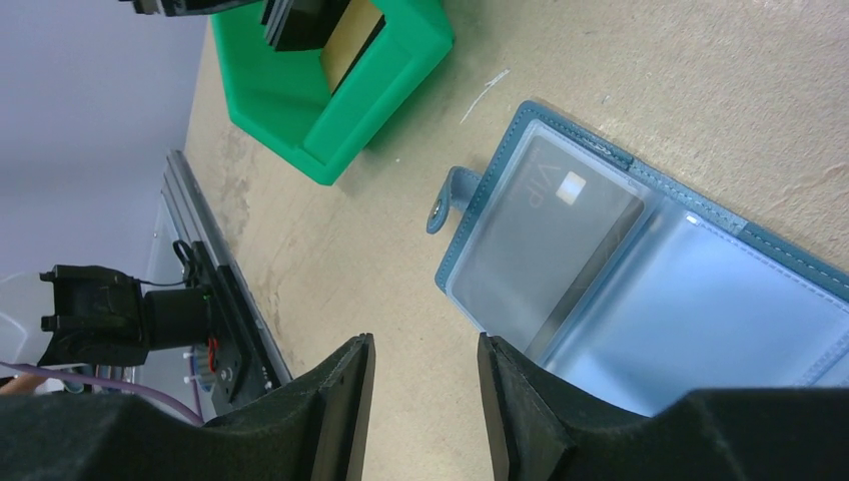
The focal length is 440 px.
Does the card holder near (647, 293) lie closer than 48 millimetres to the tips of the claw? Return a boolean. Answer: False
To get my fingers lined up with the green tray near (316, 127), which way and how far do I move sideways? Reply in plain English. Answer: The TCP must translate sideways to align with the green tray near (316, 127), by 62 millimetres left.
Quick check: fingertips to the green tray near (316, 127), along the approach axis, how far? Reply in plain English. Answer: For the fingertips to be even with the green tray near (316, 127), the arm must advance 130 millimetres.
